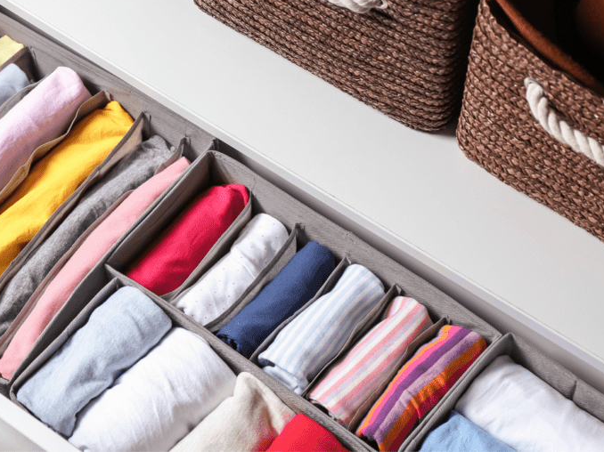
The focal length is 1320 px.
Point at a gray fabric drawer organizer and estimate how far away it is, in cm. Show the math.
Position in the image: (295, 223)
Edges: (94, 270), (499, 333)
Apparent span = √((499 - 94)² + (333 - 270)²) = 410 px
Actual span ≈ 33.5 cm
Distance = focal length · actual span / apparent span = 1320 · 33.5 / 410 = 107.9 cm
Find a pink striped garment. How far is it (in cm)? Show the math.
Position in the image: (371, 362)
Edges: (330, 412), (420, 303)
Apparent span = √((420 - 330)² + (412 - 303)²) = 141 px
Actual span ≈ 11.2 cm
Distance = focal length · actual span / apparent span = 1320 · 11.2 / 141 = 104.9 cm
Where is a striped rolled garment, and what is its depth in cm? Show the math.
Position in the image: (322, 329)
Edges: (275, 377), (373, 274)
Apparent span = √((373 - 275)² + (377 - 274)²) = 142 px
Actual span ≈ 11.3 cm
Distance = focal length · actual span / apparent span = 1320 · 11.3 / 142 = 105.0 cm
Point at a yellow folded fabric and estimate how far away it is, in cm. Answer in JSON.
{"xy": [20, 217], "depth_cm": 109.3}
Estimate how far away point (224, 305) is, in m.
1.075
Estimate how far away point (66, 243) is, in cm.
108.8
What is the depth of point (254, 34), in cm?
100.1
